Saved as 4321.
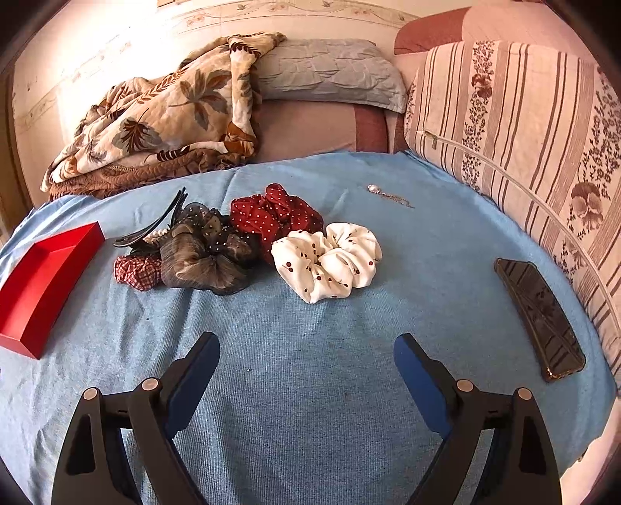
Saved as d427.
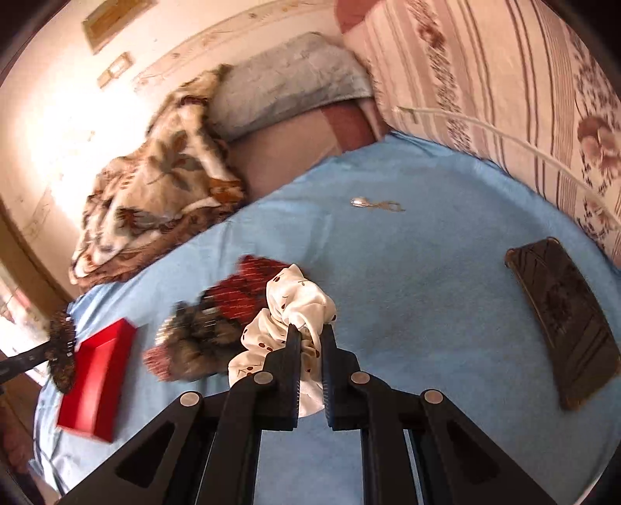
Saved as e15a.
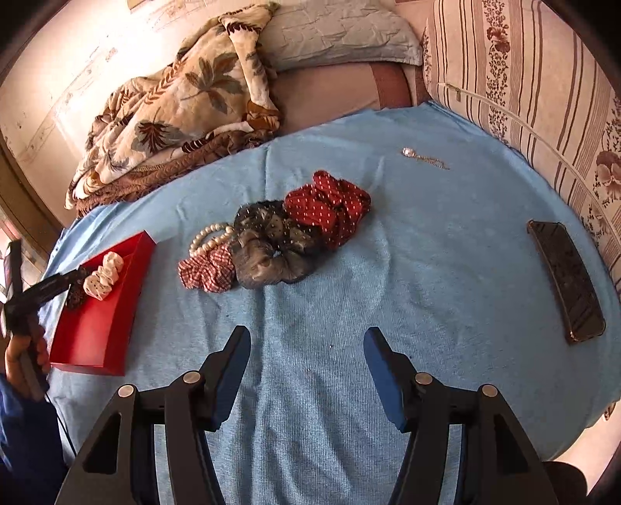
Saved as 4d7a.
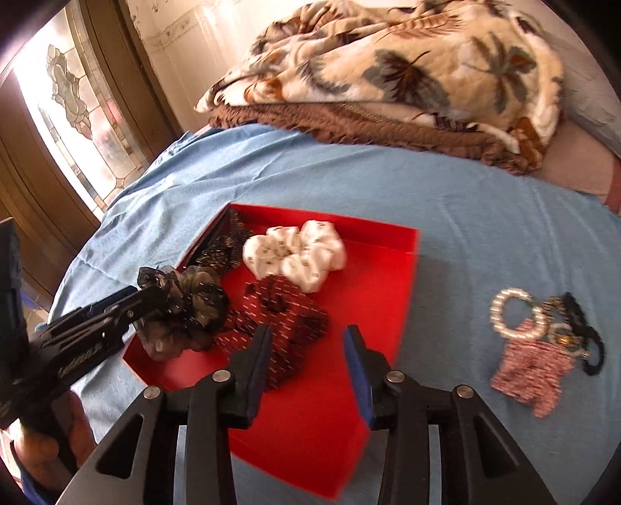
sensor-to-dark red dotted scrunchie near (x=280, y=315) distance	7.3 inches
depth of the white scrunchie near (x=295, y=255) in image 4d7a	8.8 inches
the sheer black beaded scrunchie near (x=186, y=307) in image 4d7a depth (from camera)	7.5 inches
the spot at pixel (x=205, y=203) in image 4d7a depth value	14.6 inches
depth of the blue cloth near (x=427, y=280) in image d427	8.0 inches
